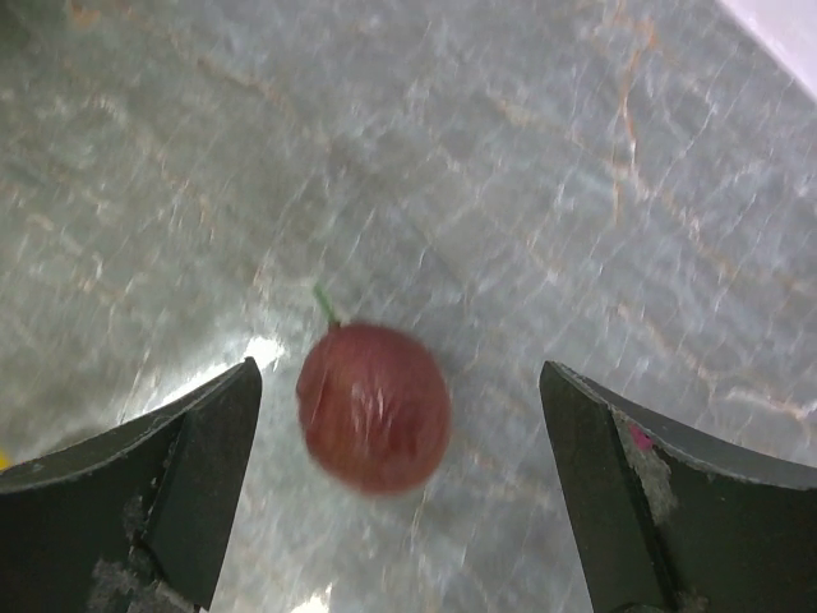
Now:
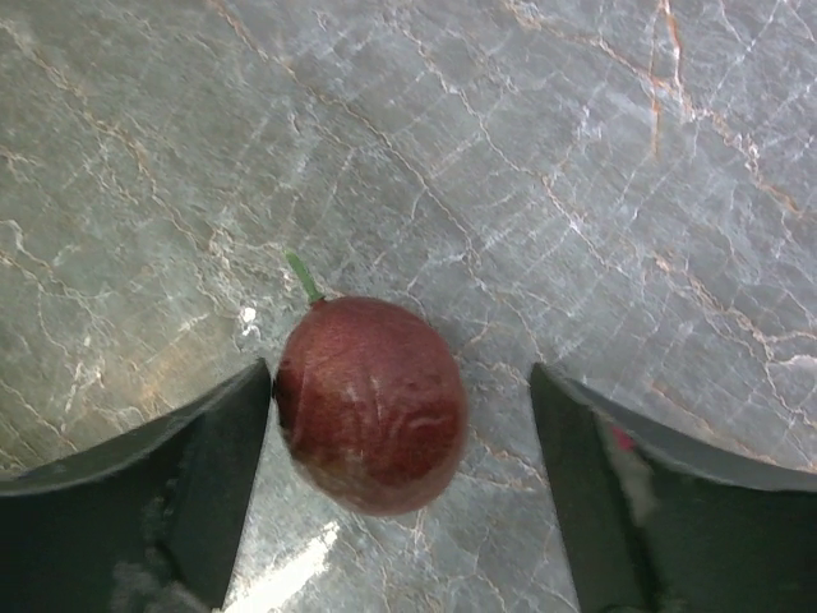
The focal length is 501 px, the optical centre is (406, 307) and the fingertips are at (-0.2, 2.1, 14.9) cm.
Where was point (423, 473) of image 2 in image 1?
[413, 457]
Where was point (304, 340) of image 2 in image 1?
[322, 352]
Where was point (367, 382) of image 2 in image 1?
[371, 383]
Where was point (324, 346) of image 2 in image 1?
[339, 356]
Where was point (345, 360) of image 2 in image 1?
[355, 367]
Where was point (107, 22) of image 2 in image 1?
[186, 106]
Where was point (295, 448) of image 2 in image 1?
[311, 439]
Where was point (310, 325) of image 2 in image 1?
[328, 342]
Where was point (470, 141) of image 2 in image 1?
[468, 208]
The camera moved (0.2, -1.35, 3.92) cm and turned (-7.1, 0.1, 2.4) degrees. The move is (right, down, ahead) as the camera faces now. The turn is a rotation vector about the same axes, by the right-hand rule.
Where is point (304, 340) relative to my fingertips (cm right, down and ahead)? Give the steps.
Match in image 1: (322, 352)
Lens distortion: small
Corrected for the turn = (322, 352) rotated by (7.1, -0.1, -2.4) degrees = (322, 293)
Disparity in y = 293 - 340 = -47 px
Pixels from centre = 293 - 307 = -14 px
Depth = (focal length × move down - pixels from centre × move ahead) / disparity = (501 × (-1.35) - (-14) × 3.92) / (-47) = (-676.35 - (-54.88)) / (-47) = -621.47 / (-47) = 13.2 cm
Right of the camera = (x - centre x) × depth / focal length = (304 - 406) × 13.2 / 501 = -2.7 cm
Down from the camera = (y - centre y) × depth / focal length = (340 - 307) × 13.2 / 501 = 0.9 cm
From the fingertips = (right, down, depth) - fingertips = (-2.7, 0.9, 13.2) - (-0.2, 2.1, 14.9) = (-2.5, -1.2, -1.7) cm
Would closing now pinch that exact spot? no
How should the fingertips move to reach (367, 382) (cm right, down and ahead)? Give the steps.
Match in image 1: (371, 383)
Lens distortion: small
Corrected for the turn = (371, 383) rotated by (7.1, -0.1, -2.4) degrees = (372, 322)
Disparity in y = 322 - 382 = -60 px
Pixels from centre = 322 - 307 = 15 px
Depth = (focal length × move down - pixels from centre × move ahead) / disparity = (501 × (-1.35) - 15 × 3.92) / (-60) = (-676.35 - 58.8) / (-60) = -735.15 / (-60) = 12.3 cm
Right of the camera = (x - centre x) × depth / focal length = (367 - 406) × 12.3 / 501 = -1.0 cm
Down from the camera = (y - centre y) × depth / focal length = (382 - 307) × 12.3 / 501 = 1.8 cm
From the fingertips = (right, down, depth) - fingertips = (-1.0, 1.8, 12.3) - (-0.2, 2.1, 14.9) = (-0.8, -0.3, -2.6) cm
Would closing now pinch that exact spot? no
